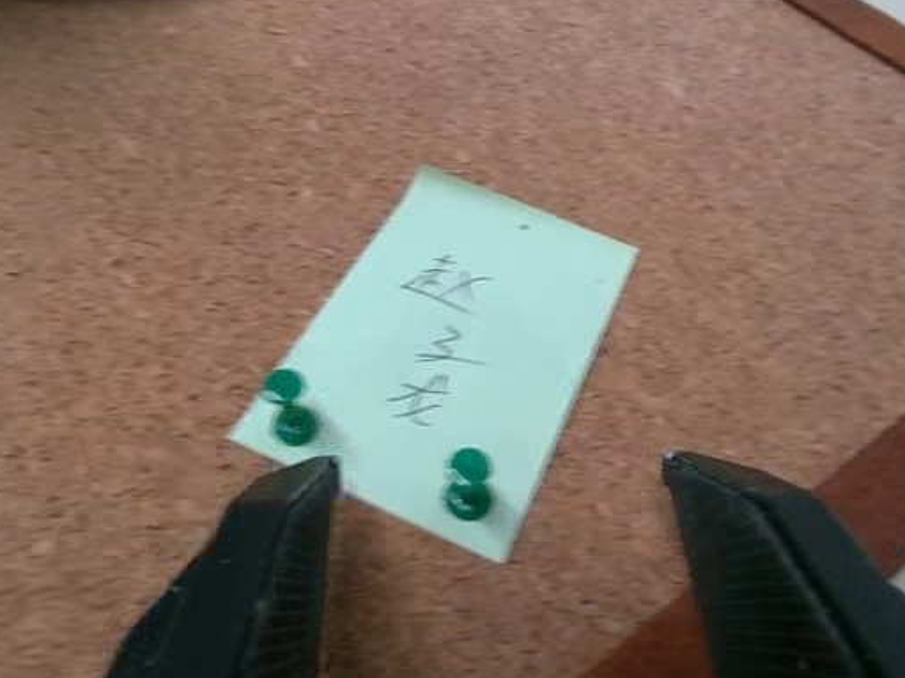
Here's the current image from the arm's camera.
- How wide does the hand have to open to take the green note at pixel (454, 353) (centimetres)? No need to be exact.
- 5cm or so.
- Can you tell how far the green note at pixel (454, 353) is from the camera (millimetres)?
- Its depth is about 131mm.
